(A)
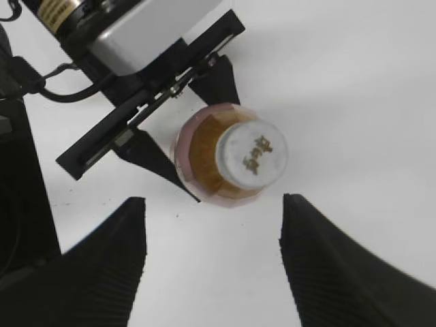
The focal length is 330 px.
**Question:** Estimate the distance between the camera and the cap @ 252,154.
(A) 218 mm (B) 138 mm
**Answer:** (B) 138 mm

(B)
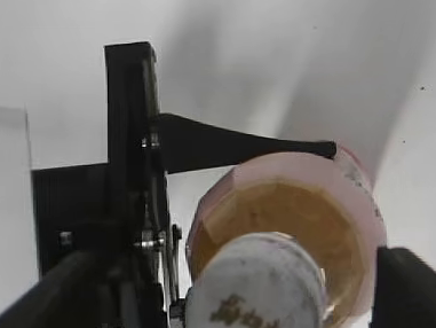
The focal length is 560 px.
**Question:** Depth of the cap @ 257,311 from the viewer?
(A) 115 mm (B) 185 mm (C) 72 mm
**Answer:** (A) 115 mm

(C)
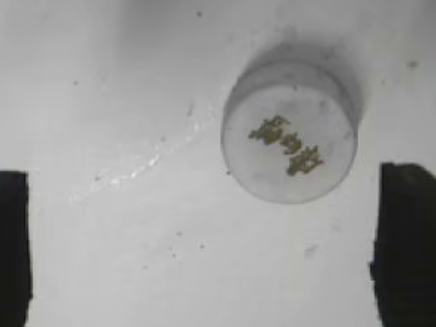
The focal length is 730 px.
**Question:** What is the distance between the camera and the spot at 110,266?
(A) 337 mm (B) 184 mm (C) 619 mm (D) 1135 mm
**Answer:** (B) 184 mm

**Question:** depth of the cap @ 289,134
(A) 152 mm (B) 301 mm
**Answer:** (A) 152 mm

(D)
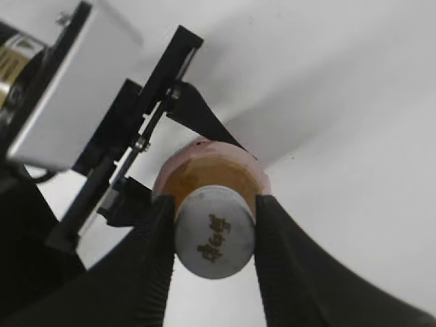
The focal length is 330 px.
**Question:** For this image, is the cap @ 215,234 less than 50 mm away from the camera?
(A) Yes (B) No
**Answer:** (B) No

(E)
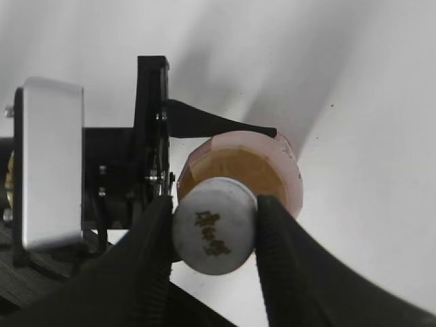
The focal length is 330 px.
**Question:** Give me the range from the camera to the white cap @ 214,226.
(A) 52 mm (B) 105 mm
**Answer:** (B) 105 mm

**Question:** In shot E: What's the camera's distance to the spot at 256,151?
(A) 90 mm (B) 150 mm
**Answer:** (B) 150 mm

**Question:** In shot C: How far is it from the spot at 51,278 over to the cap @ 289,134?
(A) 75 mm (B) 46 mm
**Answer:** (A) 75 mm

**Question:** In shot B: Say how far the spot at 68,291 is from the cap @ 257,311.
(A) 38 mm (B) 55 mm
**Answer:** (A) 38 mm

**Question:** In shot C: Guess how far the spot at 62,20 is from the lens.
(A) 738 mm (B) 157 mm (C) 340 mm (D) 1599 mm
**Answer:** (B) 157 mm

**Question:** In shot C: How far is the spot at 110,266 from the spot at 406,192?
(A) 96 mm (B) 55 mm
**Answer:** (A) 96 mm

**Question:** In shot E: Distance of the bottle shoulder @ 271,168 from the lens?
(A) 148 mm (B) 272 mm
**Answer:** (A) 148 mm

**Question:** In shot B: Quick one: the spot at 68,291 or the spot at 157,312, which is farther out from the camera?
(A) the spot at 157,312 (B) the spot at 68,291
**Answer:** (A) the spot at 157,312

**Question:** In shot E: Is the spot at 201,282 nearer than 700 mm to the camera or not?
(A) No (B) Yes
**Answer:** (B) Yes

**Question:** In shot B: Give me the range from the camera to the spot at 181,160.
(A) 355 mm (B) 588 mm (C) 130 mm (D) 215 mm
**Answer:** (D) 215 mm

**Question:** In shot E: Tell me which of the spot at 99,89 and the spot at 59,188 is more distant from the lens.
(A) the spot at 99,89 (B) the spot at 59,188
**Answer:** (A) the spot at 99,89

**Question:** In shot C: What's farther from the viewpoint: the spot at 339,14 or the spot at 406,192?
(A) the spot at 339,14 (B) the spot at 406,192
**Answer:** (A) the spot at 339,14

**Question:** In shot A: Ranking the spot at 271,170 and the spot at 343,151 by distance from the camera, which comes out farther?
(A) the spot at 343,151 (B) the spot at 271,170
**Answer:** (A) the spot at 343,151

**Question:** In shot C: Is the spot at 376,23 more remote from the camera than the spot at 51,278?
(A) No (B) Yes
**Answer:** (A) No

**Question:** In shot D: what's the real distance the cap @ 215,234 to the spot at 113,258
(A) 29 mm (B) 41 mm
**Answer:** (B) 41 mm

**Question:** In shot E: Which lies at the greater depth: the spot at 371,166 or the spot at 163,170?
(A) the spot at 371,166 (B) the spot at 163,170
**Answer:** (A) the spot at 371,166

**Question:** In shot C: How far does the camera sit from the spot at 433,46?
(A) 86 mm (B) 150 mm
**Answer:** (B) 150 mm

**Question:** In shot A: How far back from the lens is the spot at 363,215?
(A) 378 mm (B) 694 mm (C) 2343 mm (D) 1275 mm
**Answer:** (A) 378 mm

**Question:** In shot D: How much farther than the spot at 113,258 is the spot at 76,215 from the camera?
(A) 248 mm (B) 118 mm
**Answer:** (B) 118 mm

